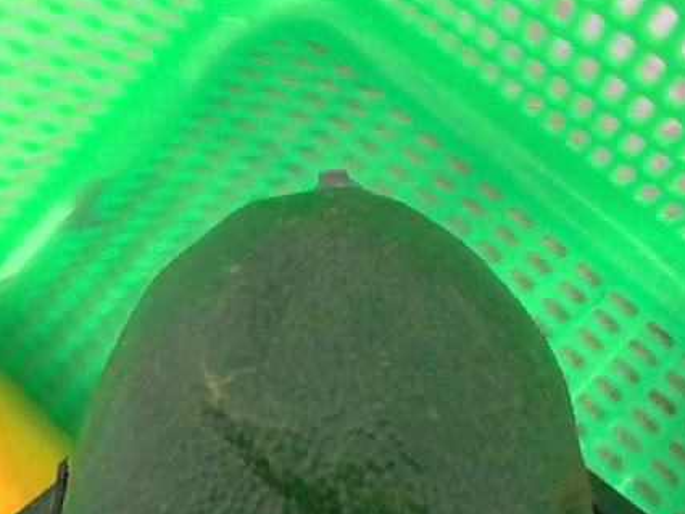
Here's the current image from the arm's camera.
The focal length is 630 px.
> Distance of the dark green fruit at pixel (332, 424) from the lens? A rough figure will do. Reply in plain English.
The dark green fruit at pixel (332, 424) has a depth from the camera of 6 cm.
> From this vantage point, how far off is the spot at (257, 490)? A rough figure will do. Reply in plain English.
In this image, the depth of the spot at (257, 490) is roughly 6 cm.
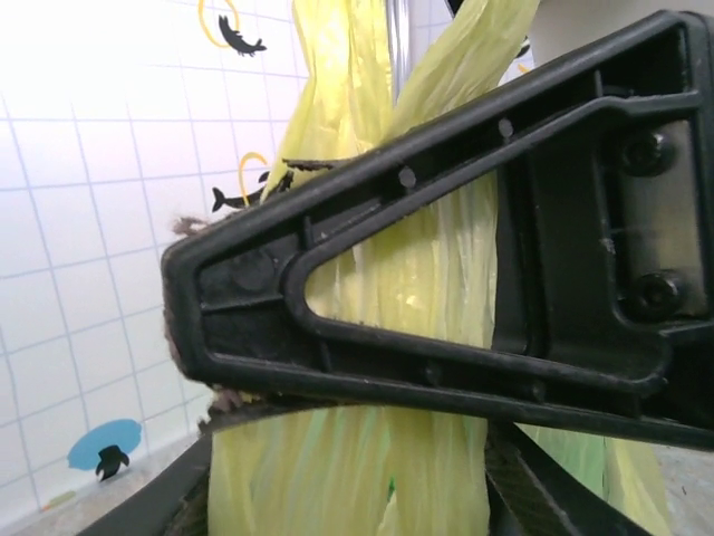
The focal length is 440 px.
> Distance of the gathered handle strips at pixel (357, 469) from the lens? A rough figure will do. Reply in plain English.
The gathered handle strips at pixel (357, 469) has a depth from the camera of 8 cm.
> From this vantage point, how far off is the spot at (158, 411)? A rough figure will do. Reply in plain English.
In this image, the depth of the spot at (158, 411) is roughly 63 cm.
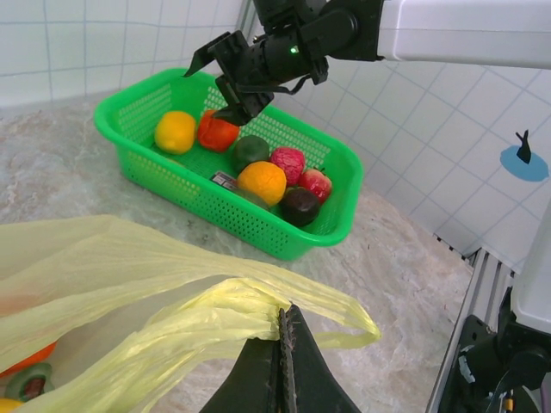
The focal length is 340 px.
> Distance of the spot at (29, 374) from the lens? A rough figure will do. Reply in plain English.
The spot at (29, 374) has a depth from the camera of 30 cm.
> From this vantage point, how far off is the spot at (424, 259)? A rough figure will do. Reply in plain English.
In this image, the depth of the spot at (424, 259) is roughly 62 cm.
